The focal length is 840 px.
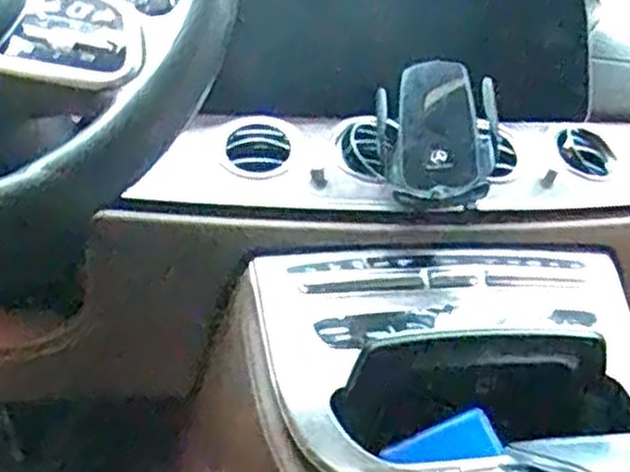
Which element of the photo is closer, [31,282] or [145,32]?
[145,32]

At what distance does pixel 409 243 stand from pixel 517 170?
13.2 centimetres

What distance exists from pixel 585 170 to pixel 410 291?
0.676 feet

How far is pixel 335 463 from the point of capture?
46.5 centimetres

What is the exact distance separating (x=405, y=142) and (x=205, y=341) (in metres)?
0.226

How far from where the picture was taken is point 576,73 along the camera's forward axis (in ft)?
2.861

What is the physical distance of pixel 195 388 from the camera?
2.305 feet

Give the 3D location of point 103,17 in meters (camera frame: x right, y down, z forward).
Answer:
(-0.111, -0.115, 0.458)

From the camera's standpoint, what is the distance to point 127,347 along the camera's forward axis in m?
0.708

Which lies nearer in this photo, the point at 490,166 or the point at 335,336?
the point at 335,336

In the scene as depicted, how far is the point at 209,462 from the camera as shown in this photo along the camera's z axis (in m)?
0.673

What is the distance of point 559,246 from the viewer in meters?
0.674

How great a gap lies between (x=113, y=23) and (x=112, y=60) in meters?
0.027

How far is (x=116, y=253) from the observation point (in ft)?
2.185

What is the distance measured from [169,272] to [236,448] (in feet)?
0.469

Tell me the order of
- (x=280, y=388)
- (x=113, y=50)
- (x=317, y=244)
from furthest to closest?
(x=317, y=244) → (x=280, y=388) → (x=113, y=50)

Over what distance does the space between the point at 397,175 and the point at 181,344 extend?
8.65 inches

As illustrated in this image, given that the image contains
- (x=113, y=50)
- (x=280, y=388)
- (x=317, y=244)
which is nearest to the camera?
(x=113, y=50)

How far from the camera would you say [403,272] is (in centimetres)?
63.0

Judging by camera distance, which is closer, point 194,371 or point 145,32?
point 145,32

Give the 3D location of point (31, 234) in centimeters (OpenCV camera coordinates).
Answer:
(-21.5, -0.1, 66.8)

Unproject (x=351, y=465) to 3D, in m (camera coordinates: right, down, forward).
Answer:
(0.020, 0.123, 0.452)

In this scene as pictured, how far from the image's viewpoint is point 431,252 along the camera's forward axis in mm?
642
